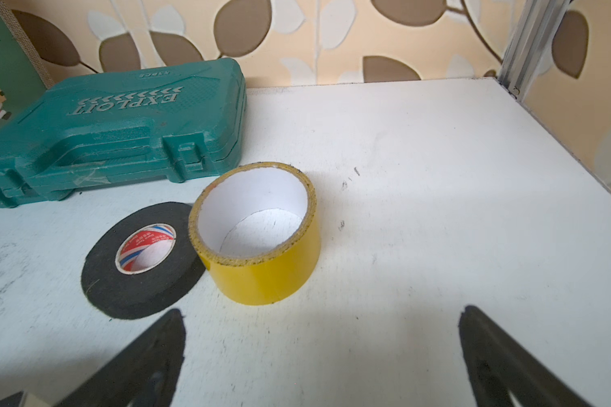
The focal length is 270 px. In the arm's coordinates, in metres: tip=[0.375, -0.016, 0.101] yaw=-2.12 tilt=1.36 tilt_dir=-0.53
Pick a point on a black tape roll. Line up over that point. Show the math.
Black tape roll: pixel (129, 297)
Where the gripper would land: (327, 406)
Offset right in the image ≈ -0.138 m
Offset up in the image ≈ 0.054 m
Image right, in the arm's axes = (cos(yaw), sin(yaw)) = (cos(-2.12), sin(-2.12)) = (-0.522, -0.853)
Image up, in the arm's axes = (-sin(yaw), cos(yaw)) = (0.853, -0.522)
Move = offset right * image right + offset up * image up = -0.138 * (-0.522, -0.853) + 0.054 * (0.853, -0.522) = (0.118, 0.090) m
Goal = tip + move = (0.375, -0.016) + (0.118, 0.090) = (0.493, 0.074) m
Distance to move = sqrt(0.118^2 + 0.090^2) = 0.148 m
Lined up before moving (within 0.02 m)? 0.148 >= 0.02, so no
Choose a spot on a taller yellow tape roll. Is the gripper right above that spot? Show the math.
Taller yellow tape roll: pixel (257, 280)
Where the gripper would land: (327, 406)
Offset right in the image ≈ -0.044 m
Offset up in the image ≈ 0.054 m
Image right, in the arm's axes = (cos(yaw), sin(yaw)) = (cos(-2.12), sin(-2.12)) = (-0.522, -0.853)
Image up, in the arm's axes = (-sin(yaw), cos(yaw)) = (0.853, -0.522)
Move = offset right * image right + offset up * image up = -0.044 * (-0.522, -0.853) + 0.054 * (0.853, -0.522) = (0.069, 0.009) m
Goal = tip + move = (0.375, -0.016) + (0.069, 0.009) = (0.444, -0.007) m
Distance to move = sqrt(0.069^2 + 0.009^2) = 0.070 m
Lined up (within 0.02 m)? 0.070 >= 0.02, so no
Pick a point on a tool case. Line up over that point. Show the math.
Tool case: pixel (143, 125)
Where the gripper would land: (327, 406)
Offset right in the image ≈ -0.188 m
Offset up in the image ≈ 0.208 m
Image right, in the arm's axes = (cos(yaw), sin(yaw)) = (cos(-2.12), sin(-2.12)) = (-0.522, -0.853)
Image up, in the arm's axes = (-sin(yaw), cos(yaw)) = (0.853, -0.522)
Move = offset right * image right + offset up * image up = -0.188 * (-0.522, -0.853) + 0.208 * (0.853, -0.522) = (0.276, 0.052) m
Goal = tip + move = (0.375, -0.016) + (0.276, 0.052) = (0.651, 0.036) m
Distance to move = sqrt(0.276^2 + 0.052^2) = 0.281 m
Lined up before moving (within 0.02 m)? 0.281 >= 0.02, so no
